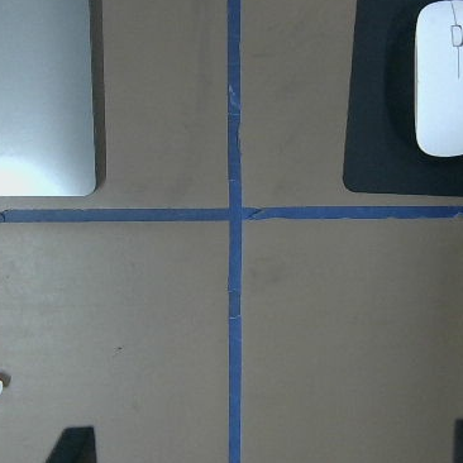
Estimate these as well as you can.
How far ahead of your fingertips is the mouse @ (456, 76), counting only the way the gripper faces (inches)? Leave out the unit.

10.6

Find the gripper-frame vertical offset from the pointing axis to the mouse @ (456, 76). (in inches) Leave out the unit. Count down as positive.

-5.5

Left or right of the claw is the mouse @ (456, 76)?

right

